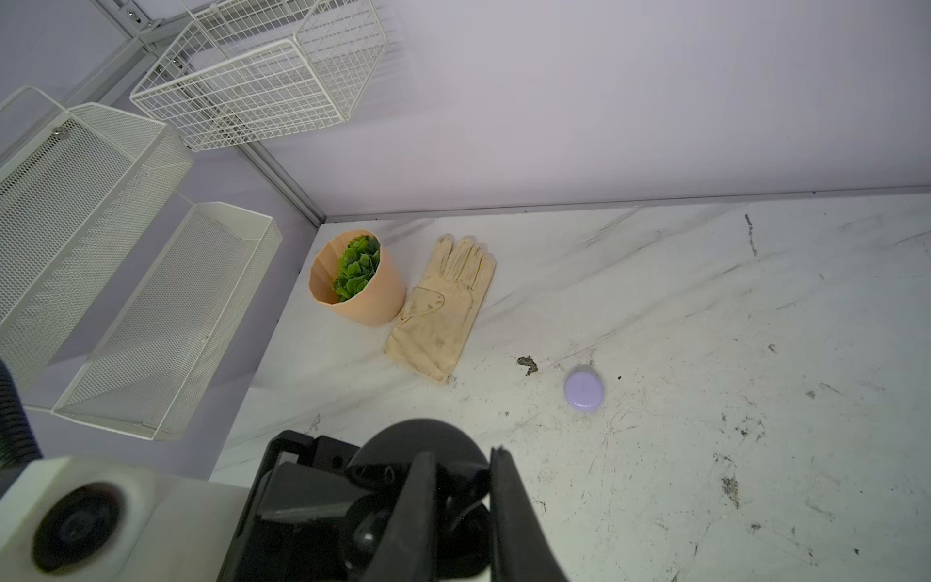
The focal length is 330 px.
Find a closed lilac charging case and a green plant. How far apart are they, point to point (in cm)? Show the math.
Closed lilac charging case: at (585, 388), depth ≈ 44.8 cm
Green plant: at (358, 282), depth ≈ 51.3 cm
Offset across the image ≈ 35.9 cm
Depth offset = 51.3 − 44.8 = 6.5 cm
Total distance = √(offset across the image² + depth offset²) = √(35.9² + 6.5²) = 36.5 cm
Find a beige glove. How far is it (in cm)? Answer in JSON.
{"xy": [442, 312], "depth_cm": 56.9}
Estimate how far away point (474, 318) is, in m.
0.545
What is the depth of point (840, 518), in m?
0.326
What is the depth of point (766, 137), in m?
0.447
